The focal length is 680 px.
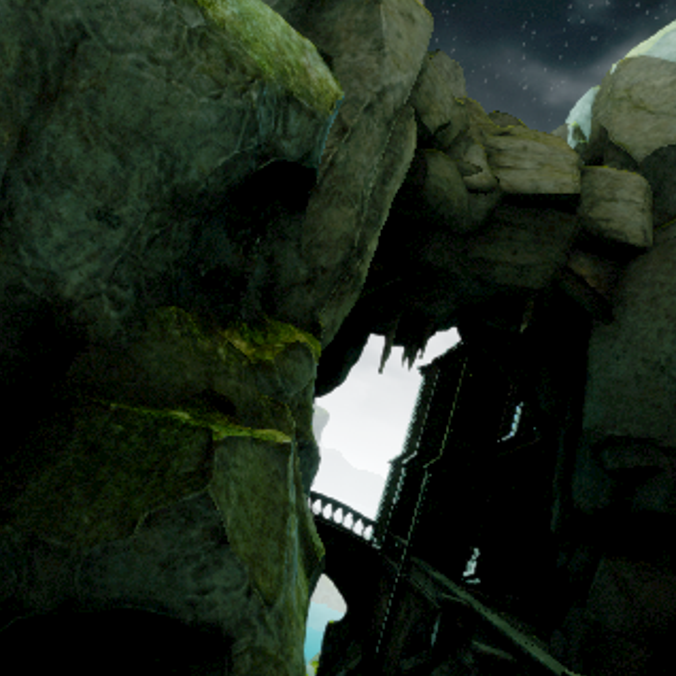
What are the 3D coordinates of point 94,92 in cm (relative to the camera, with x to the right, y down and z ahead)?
(-169, -171, 452)

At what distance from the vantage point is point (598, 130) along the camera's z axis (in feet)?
79.5

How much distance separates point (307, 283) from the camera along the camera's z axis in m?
7.56

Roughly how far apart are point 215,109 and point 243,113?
240 mm

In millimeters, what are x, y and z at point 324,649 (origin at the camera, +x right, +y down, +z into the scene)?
(-841, 15707, 35689)

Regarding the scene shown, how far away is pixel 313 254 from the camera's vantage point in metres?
9.37

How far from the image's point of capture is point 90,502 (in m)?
3.90

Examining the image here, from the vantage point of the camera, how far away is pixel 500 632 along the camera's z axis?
2029cm

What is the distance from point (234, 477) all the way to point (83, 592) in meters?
1.06

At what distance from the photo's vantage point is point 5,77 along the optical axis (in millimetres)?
4043

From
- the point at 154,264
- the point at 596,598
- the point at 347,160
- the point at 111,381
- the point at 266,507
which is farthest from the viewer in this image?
the point at 596,598

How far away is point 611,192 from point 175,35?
62.8ft

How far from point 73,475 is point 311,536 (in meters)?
2.44

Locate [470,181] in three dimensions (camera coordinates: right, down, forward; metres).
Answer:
(3.87, -4.69, 20.14)

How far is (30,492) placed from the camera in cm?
402

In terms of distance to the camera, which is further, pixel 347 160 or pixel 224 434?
pixel 347 160

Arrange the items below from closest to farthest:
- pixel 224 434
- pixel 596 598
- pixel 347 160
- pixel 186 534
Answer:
pixel 186 534
pixel 224 434
pixel 347 160
pixel 596 598

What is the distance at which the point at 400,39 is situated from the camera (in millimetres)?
9745

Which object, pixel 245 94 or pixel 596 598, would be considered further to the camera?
pixel 596 598

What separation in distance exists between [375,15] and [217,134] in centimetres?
566

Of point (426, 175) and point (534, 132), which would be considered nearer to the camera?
point (426, 175)

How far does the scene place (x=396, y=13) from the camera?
9.82 metres

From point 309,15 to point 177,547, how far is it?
8.61 metres
